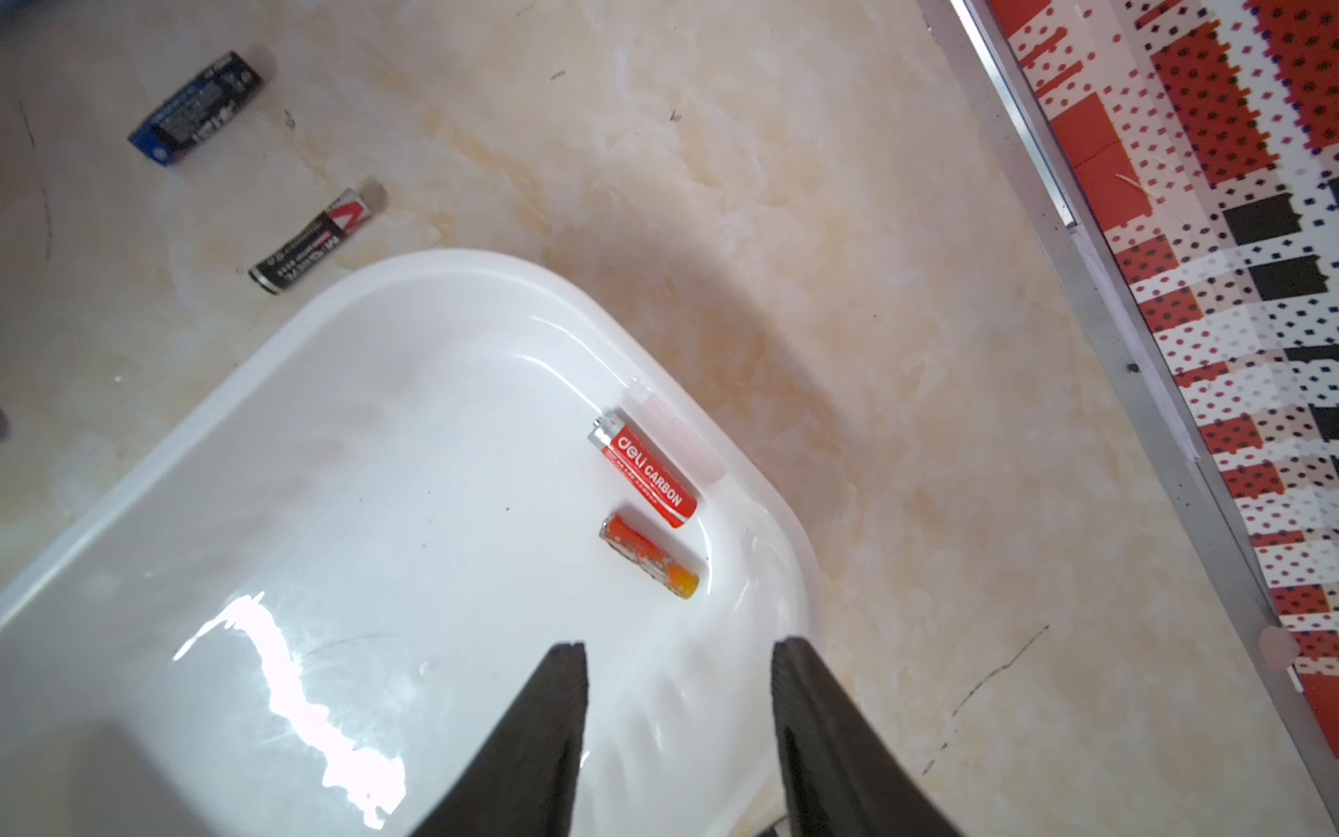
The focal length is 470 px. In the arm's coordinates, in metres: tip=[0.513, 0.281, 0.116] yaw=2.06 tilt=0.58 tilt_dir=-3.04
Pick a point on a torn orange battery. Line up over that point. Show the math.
Torn orange battery: at (621, 536)
Going straight down, the gripper lands at: (621, 566)
Offset right in the picture ≈ 0.000 m
Offset up in the picture ≈ 0.013 m
Picture right, in the arm's axes = (cos(yaw), sin(yaw)) = (cos(2.06), sin(2.06)) = (-0.470, 0.883)
Picture up, in the arm's axes = (-sin(yaw), cos(yaw)) = (-0.883, -0.470)
Move = offset right × picture right + offset up × picture up = 0.000 × (-0.470, 0.883) + 0.013 × (-0.883, -0.470) = (-0.011, -0.006) m
New position = tip + move = (0.513, 0.281) + (-0.011, -0.006) = (0.502, 0.275) m
Distance to move = √((-0.011)² + (-0.006)²) = 0.013 m
Lined up before the move (within 0.02 m)? 0.013 < 0.02, so yes
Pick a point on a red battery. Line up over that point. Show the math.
Red battery: at (625, 448)
Going straight down, the gripper lands at: (621, 566)
Offset right in the picture ≈ 0.001 m
Offset up in the picture ≈ 0.044 m
Picture right, in the arm's axes = (cos(yaw), sin(yaw)) = (cos(2.06), sin(2.06)) = (-0.470, 0.883)
Picture up, in the arm's axes = (-sin(yaw), cos(yaw)) = (-0.883, -0.470)
Move = offset right × picture right + offset up × picture up = 0.001 × (-0.470, 0.883) + 0.044 × (-0.883, -0.470) = (-0.039, -0.020) m
New position = tip + move = (0.513, 0.281) + (-0.039, -0.020) = (0.474, 0.261) m
Distance to move = √((-0.039)² + (-0.020)²) = 0.044 m
Lined up before the move (within 0.02 m)? 0.044 ≥ 0.02, so no
